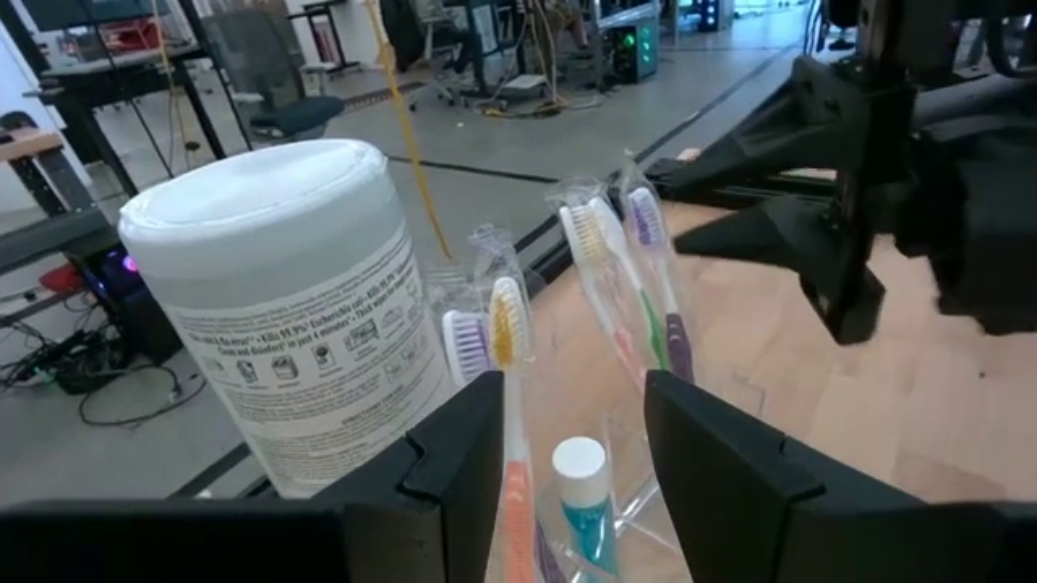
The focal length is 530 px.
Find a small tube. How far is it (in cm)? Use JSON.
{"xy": [580, 472], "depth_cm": 21.0}
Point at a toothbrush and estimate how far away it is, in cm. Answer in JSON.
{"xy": [650, 227], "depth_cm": 26.3}
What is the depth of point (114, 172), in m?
2.52
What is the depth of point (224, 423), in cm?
164.5
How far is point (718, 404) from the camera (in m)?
0.09
